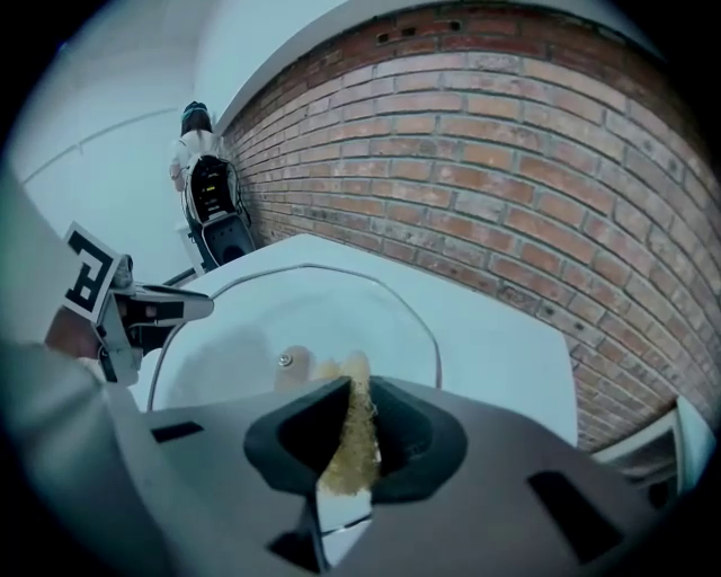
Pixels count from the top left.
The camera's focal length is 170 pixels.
What's the distance from my viewpoint to the sponge at [353, 433]? [millimetres] Format: JSON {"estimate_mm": 90}
Camera-to-point [460, 187] range? [millimetres] Format: JSON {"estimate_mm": 324}
What is the distance between the camera and point [428, 413]? [millimetres] Format: JSON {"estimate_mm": 61}
quick q: point [309, 388] under 190 mm from the cam? Format: JSON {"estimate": true}
how much deeper in the frame is point [368, 174] than point [210, 370]
[millimetres] Format: JSON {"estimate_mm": 264}
